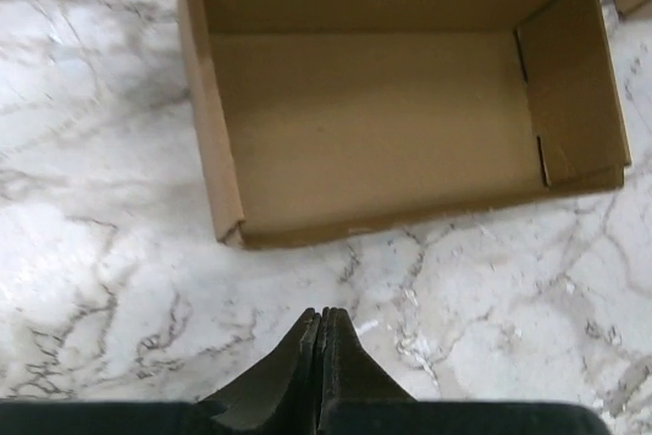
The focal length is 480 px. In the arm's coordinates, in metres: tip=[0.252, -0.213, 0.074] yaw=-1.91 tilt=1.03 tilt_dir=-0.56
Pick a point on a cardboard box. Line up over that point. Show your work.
Cardboard box: pixel (373, 94)
Going straight down, the gripper lands at: (278, 317)
Error right in the picture ~ 0.043 m
Error up in the picture ~ 0.105 m
Picture right, in the arm's axes = (cos(yaw), sin(yaw)) = (cos(-1.91), sin(-1.91)) = (-0.333, -0.943)
Picture up, in the arm's axes = (-sin(yaw), cos(yaw)) = (0.943, -0.333)
Move = error right * picture right + error up * picture up = 0.043 * (-0.333, -0.943) + 0.105 * (0.943, -0.333) = (0.085, -0.076) m
New position = tip + move = (0.252, -0.213) + (0.085, -0.076) = (0.337, -0.289) m
Distance to move = sqrt(0.085**2 + (-0.076)**2) = 0.114 m
Lined up before moving (within 0.02 m)? 0.114 >= 0.02, so no
